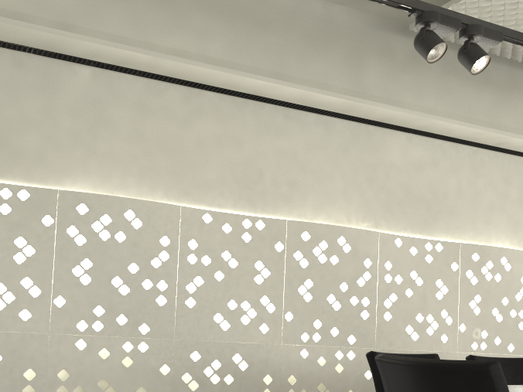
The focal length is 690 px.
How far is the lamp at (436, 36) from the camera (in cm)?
266.1
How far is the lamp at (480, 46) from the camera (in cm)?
275.3
